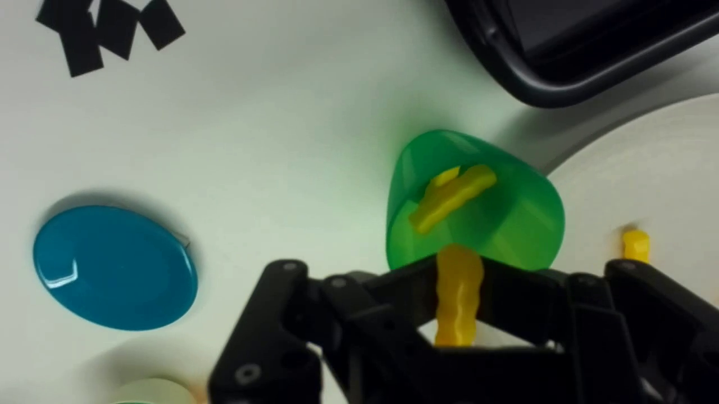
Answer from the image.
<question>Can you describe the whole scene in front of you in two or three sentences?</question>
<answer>My black gripper is holding a ridged yellow piece near a bright green cup with more yellow inside it, on a white surface. A pale plate with a small yellow piece is on the right, below a black tray at the top right. On the left are a shiny blue oval object and a cluster of small black squares, with part of a pale round object at the bottom edge.</answer>
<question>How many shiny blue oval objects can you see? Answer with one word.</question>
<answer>One</answer>
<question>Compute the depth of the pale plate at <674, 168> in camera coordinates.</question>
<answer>0.247 m</answer>
